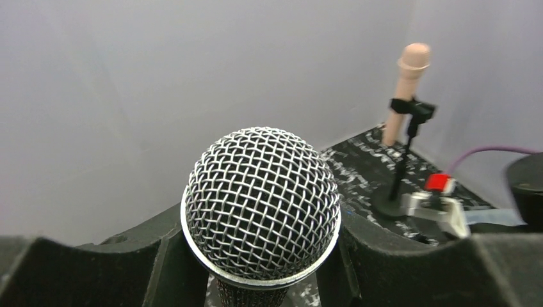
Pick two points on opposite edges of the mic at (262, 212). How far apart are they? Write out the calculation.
True span ≈ 5.1 cm
Edge pixels: (220, 139), (301, 279)
Span in pixels = sqrt((301 - 220)^2 + (279 - 139)^2) = 162 px
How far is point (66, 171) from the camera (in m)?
0.580
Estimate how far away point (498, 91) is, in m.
0.632
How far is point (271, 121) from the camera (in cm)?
76.2
